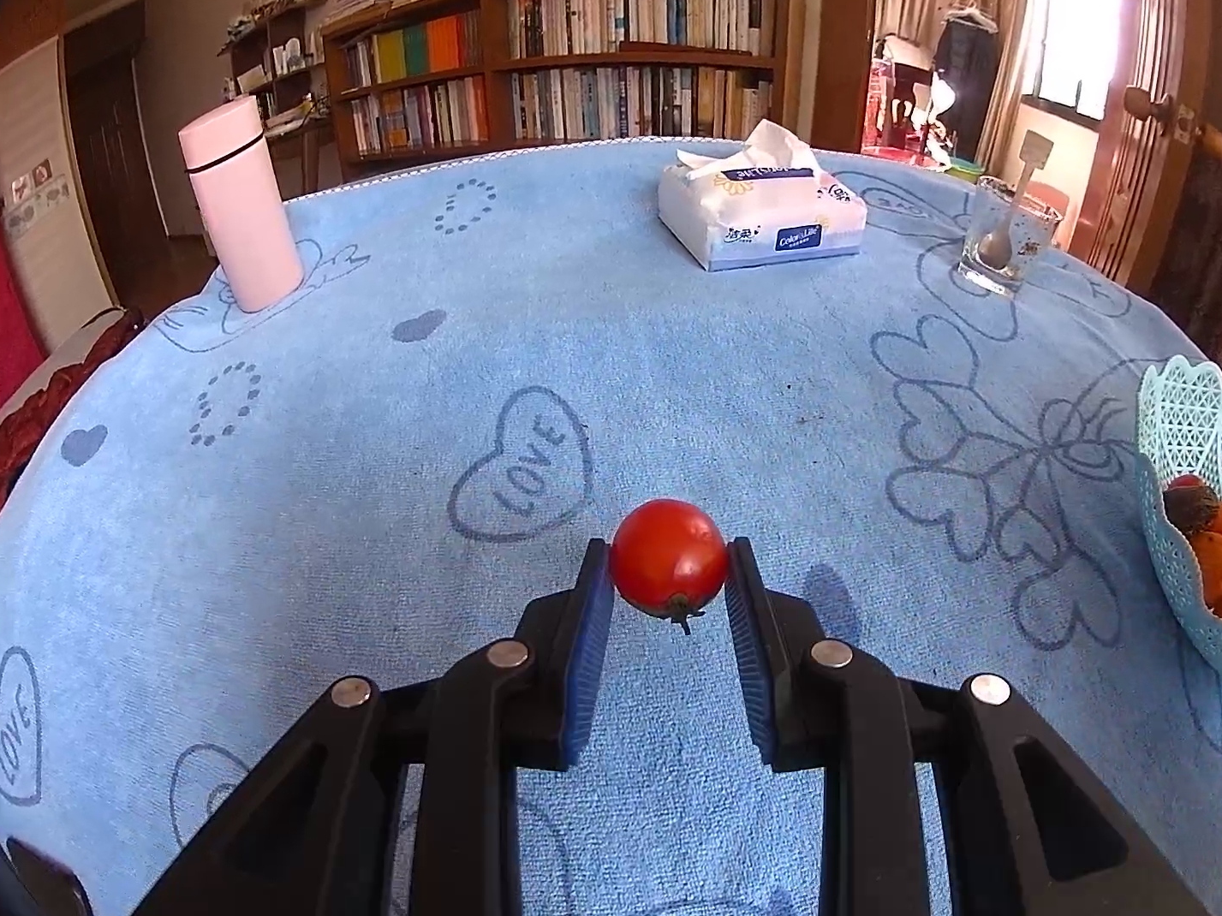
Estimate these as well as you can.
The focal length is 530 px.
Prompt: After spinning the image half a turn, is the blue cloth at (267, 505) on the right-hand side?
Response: yes

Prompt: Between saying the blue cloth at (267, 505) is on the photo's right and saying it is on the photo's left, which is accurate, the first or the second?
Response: the second

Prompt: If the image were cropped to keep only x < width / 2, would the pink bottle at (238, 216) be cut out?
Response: no

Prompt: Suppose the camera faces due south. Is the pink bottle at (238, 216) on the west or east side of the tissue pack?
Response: east

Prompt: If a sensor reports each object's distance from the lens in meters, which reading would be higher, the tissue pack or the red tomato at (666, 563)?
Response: the tissue pack

